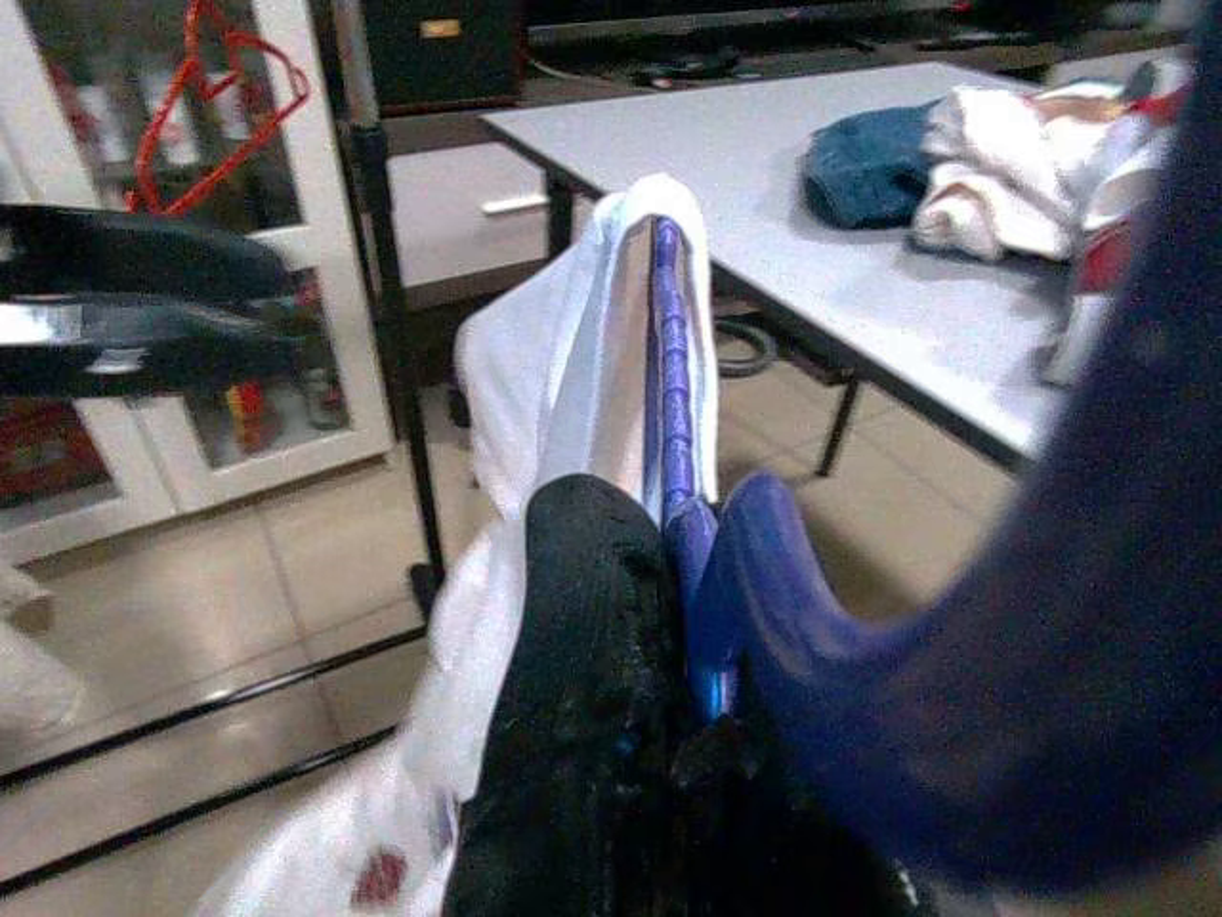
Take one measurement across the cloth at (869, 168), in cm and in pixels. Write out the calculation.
Physical size ≈ 9.1 cm
Endpoints: (802, 176), (928, 163)
Size in the image = √((928 - 802)² + (176 - 163)²) = 127 px
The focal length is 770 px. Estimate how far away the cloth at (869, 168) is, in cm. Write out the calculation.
Depth = focal length × physical size / size in the image = 770 × 9.1 / 127 = 55.2 cm
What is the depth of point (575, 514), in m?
0.09
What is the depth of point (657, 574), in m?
0.08
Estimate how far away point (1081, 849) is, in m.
0.06
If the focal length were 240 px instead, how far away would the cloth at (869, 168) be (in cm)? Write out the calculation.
Depth = focal length × physical size / size in the image = 240 × 9.1 / 127 = 17.2 cm
